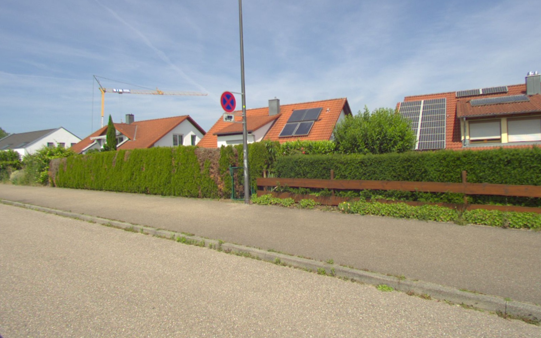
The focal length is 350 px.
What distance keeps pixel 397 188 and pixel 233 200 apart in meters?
5.23

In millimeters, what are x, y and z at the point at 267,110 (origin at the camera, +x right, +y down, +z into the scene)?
(-247, -5059, 31565)

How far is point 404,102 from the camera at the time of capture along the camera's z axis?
1007 inches

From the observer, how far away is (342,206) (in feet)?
27.2

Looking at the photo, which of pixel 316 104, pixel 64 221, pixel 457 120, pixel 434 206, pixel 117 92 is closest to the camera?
pixel 434 206

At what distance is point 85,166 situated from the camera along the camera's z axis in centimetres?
1775

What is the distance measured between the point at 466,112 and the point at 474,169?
14885mm

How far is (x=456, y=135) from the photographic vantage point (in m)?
20.5

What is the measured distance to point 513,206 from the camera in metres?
6.31

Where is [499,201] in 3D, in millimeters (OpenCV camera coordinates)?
(4236, 590, 6597)

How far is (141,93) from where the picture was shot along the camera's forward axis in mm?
69366

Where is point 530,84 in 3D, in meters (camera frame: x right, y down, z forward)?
(15.88, -5.06, 21.58)

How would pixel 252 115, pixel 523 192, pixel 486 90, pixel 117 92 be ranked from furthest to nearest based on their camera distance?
1. pixel 117 92
2. pixel 252 115
3. pixel 486 90
4. pixel 523 192

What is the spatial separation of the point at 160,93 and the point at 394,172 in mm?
70258

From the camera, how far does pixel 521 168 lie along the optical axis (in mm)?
6329

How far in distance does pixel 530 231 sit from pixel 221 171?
26.1 feet

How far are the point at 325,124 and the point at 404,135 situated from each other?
16304mm

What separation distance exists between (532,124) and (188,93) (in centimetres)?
6594

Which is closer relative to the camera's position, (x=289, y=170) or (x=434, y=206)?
(x=434, y=206)

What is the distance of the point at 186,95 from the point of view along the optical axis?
75118 millimetres

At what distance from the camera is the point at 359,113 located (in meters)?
11.1

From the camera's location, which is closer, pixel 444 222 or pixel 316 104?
pixel 444 222

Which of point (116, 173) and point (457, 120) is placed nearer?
point (116, 173)
